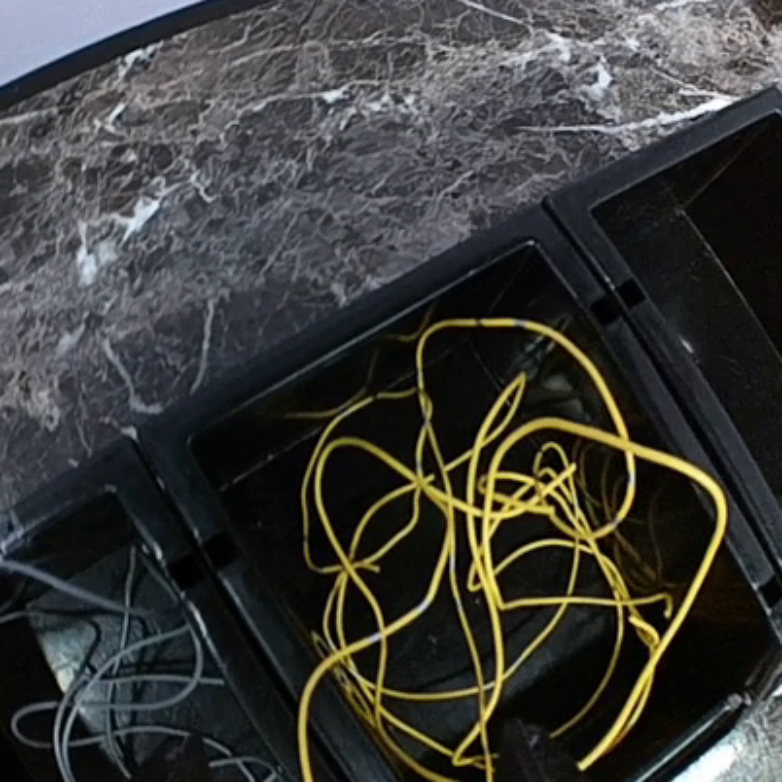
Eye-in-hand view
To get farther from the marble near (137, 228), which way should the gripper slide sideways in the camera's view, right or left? right
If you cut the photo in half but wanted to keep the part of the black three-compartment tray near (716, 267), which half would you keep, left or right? right
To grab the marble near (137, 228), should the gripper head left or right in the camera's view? left
